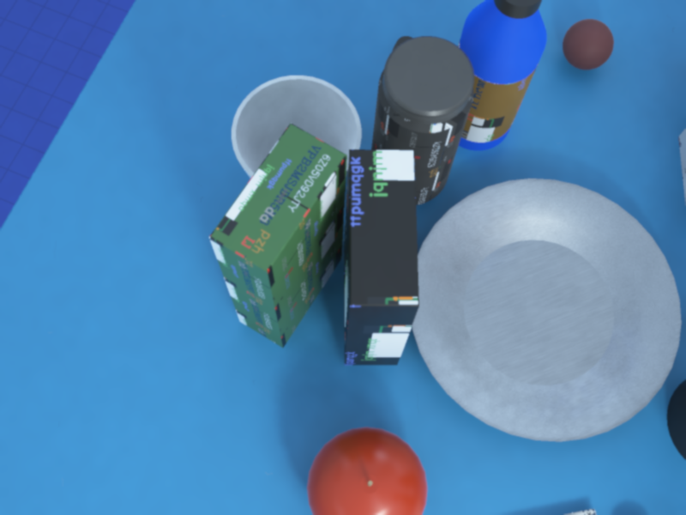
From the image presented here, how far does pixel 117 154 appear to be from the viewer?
0.69 meters

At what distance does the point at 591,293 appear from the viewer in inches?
25.71

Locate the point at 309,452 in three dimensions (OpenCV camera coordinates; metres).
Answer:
(-0.023, 0.137, 0.616)

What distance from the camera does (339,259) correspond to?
657mm

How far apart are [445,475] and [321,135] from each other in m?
0.27

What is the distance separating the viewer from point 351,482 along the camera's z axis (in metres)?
0.54

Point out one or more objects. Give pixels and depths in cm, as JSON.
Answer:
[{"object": "ball", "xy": [587, 44], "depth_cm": 68.5}, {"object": "box", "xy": [380, 256], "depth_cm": 49.5}]

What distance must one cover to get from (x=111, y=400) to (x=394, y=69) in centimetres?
30.5

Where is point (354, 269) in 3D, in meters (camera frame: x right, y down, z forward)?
(0.006, 0.007, 0.492)

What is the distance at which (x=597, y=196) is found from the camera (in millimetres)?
657

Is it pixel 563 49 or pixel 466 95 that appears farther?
pixel 563 49

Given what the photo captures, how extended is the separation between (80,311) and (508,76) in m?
0.35

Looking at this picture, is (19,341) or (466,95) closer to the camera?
(466,95)

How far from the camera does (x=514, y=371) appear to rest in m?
0.63

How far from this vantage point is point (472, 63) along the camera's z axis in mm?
590

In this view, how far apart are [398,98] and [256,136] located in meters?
0.15

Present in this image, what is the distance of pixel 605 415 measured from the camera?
608mm

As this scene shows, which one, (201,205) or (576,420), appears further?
(201,205)
